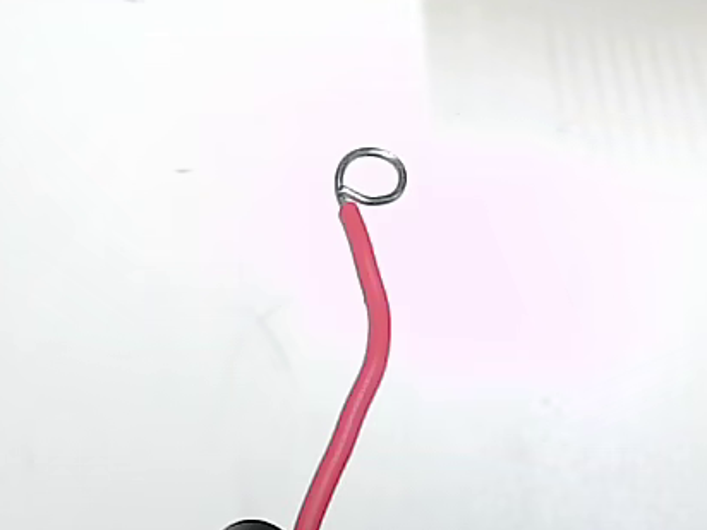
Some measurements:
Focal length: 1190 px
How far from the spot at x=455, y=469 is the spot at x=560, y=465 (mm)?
22 millimetres

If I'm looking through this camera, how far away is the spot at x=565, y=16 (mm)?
It's roughly 296 millimetres from the lens.

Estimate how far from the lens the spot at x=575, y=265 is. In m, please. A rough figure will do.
Close to 0.26 metres.

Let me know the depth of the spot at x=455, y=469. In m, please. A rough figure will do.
It's roughly 0.24 metres from the lens.

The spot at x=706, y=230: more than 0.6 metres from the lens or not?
nope

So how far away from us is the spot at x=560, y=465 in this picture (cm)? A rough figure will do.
The spot at x=560, y=465 sits about 24 centimetres away.

